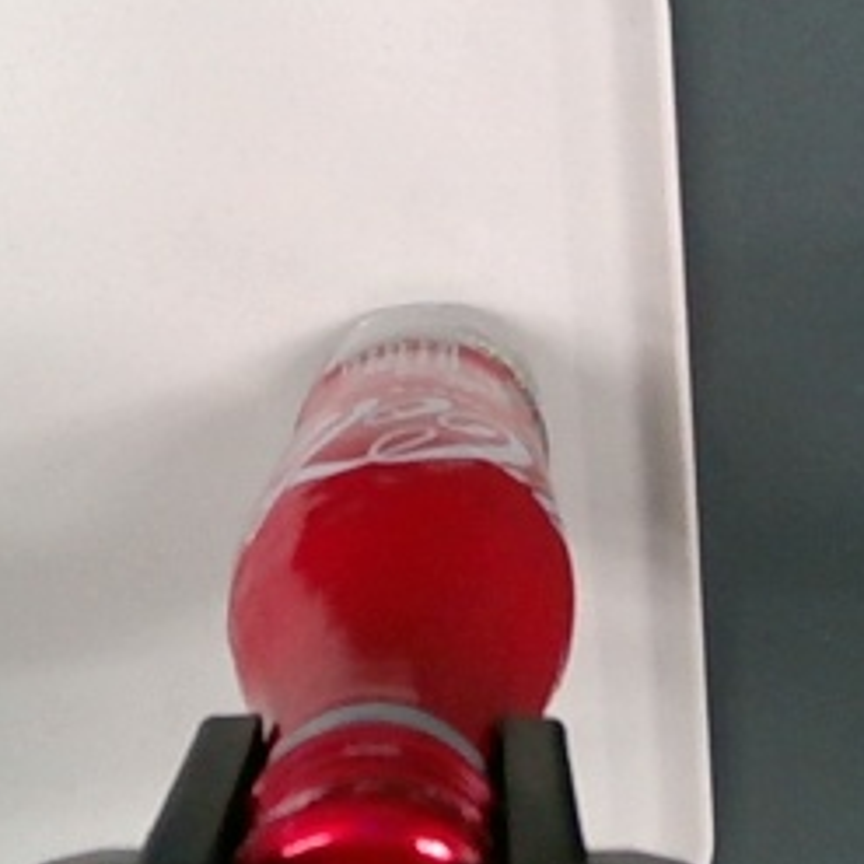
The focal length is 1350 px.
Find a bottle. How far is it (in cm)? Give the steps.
Position in the image: (407, 571)
Opposite edges: (243, 682), (557, 682)
Size in pixels = 557 - 243 = 314 px
Physical size ~ 4.1 cm
Distance from the camera = focal length * physical size / size in pixels = 1350 * 4.1 / 314 = 17.6 cm
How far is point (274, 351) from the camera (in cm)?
31.2
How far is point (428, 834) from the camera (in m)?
0.127
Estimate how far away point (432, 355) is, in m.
0.265
